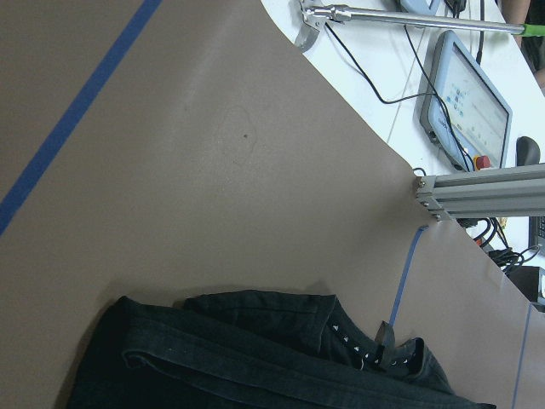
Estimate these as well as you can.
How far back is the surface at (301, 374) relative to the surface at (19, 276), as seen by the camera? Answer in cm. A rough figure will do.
Close to 13 cm.
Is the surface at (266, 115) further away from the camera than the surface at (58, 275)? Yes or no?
yes
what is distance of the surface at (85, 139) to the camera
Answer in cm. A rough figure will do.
Approximately 27 cm.
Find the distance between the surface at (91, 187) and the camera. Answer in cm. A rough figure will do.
Around 27 cm.
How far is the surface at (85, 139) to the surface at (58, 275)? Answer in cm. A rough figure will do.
roughly 9 cm
